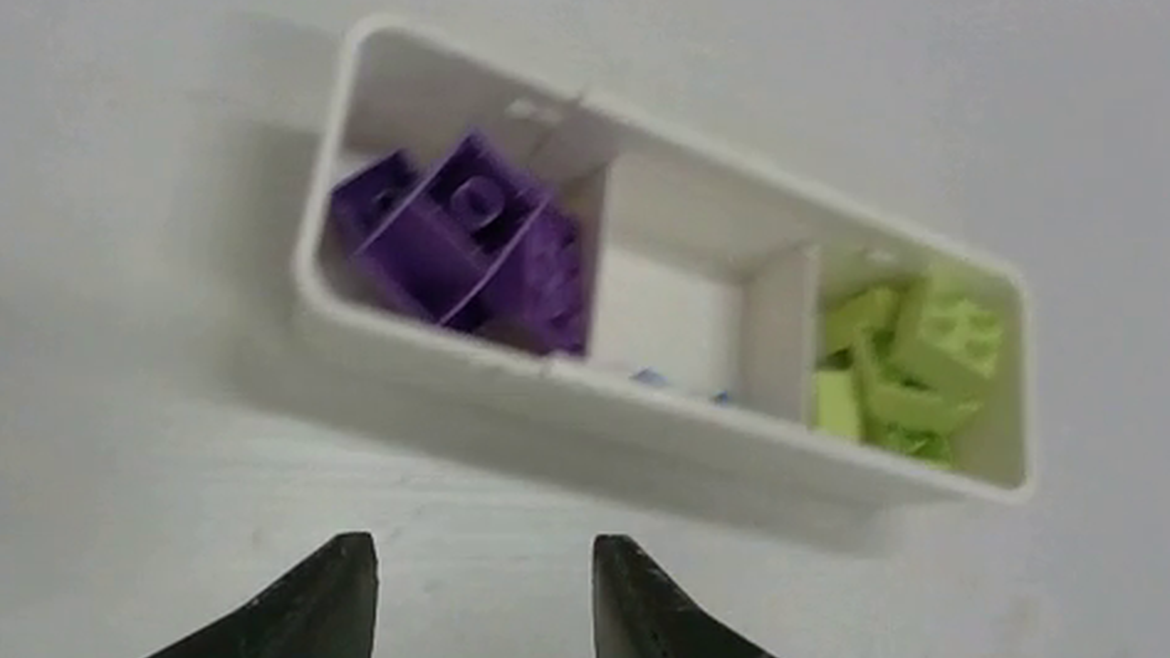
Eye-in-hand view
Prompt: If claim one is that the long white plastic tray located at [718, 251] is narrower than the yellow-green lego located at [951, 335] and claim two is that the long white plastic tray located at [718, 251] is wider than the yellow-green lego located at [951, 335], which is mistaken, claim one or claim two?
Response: claim one

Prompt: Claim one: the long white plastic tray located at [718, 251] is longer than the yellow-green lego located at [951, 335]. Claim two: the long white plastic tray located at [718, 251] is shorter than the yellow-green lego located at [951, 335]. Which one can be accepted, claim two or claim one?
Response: claim one

